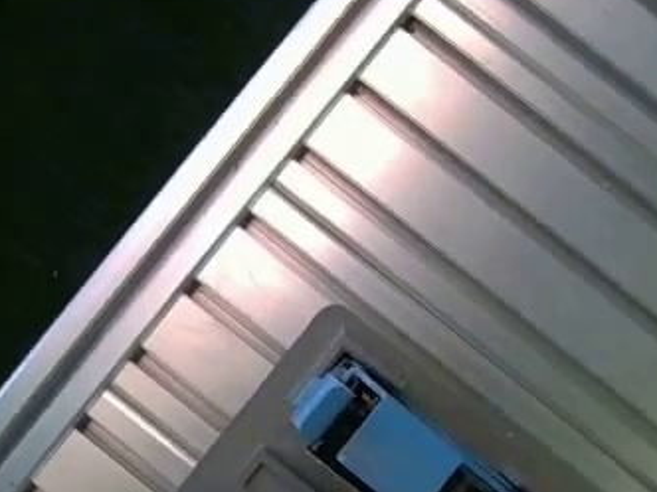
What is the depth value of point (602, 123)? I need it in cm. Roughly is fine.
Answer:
I'd say 36 centimeters.
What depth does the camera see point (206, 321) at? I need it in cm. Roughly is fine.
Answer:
That's 36 centimeters.
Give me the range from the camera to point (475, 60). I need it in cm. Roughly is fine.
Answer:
37 centimeters, roughly.
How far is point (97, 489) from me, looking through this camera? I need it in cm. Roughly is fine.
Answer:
Close to 35 centimeters.
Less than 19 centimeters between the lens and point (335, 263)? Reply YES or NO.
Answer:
NO.
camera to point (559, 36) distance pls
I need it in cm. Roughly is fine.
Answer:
About 37 centimeters from the camera.
